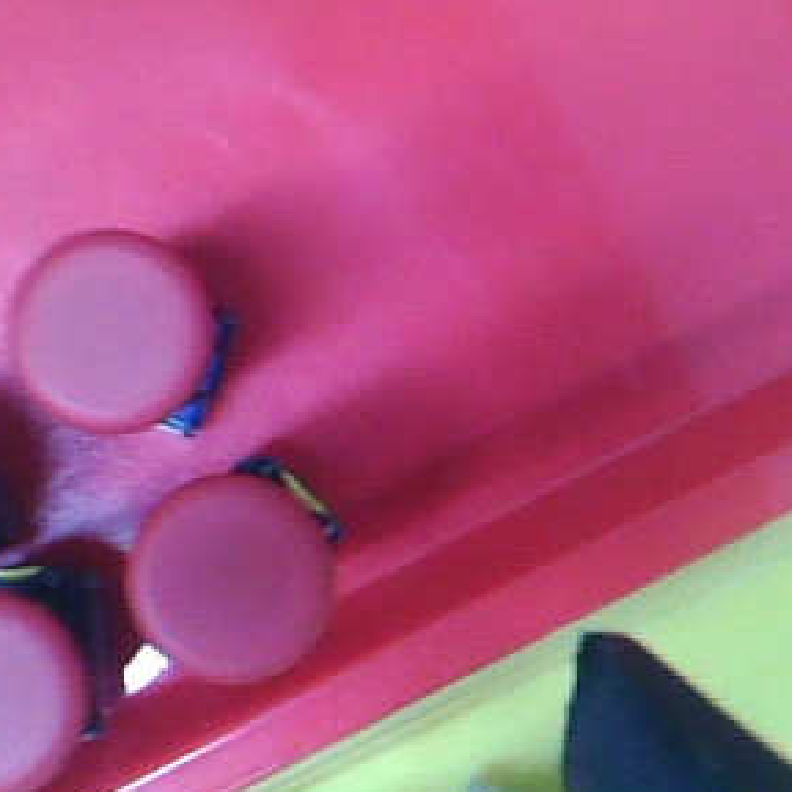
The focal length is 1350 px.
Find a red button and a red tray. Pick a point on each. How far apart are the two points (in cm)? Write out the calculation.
Red button: at (114, 328), depth ≈ 24.3 cm
Red tray: at (617, 122), depth ≈ 31.8 cm
Gap in the image plane ≈ 12.3 cm
Depth gap = 31.8 - 24.3 = 7.5 cm
Straight-line distance = √(gap in the image plane² + depth gap²) = √(12.3² + 7.5²) = 14.4 cm
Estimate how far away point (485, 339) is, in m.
0.317
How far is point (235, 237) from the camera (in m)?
0.321
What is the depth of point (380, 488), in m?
0.316
